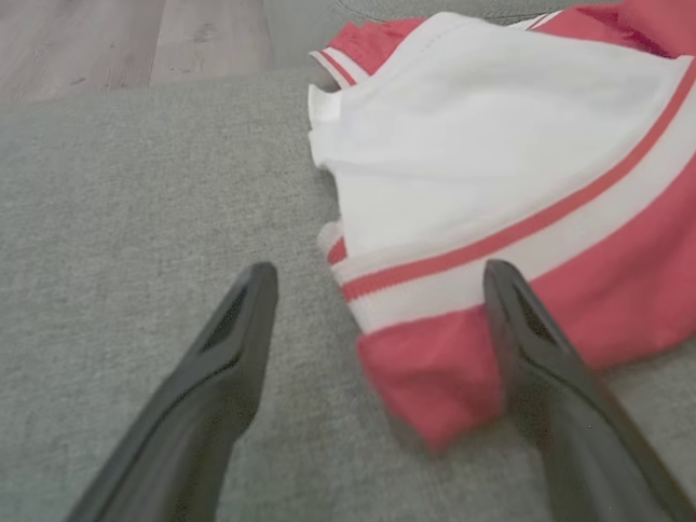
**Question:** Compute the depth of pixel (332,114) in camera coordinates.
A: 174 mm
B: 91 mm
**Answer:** A: 174 mm

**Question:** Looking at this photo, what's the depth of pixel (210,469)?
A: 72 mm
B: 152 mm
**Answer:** A: 72 mm

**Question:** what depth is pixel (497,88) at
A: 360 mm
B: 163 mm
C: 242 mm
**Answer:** B: 163 mm

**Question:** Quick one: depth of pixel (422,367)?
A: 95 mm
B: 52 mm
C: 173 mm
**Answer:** A: 95 mm

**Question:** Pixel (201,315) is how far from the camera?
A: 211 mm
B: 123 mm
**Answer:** B: 123 mm

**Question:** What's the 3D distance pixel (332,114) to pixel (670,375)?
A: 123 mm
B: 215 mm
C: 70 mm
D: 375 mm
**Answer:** A: 123 mm

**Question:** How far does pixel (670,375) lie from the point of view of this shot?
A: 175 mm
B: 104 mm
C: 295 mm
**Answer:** B: 104 mm

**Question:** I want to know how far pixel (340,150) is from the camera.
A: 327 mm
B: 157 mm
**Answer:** B: 157 mm

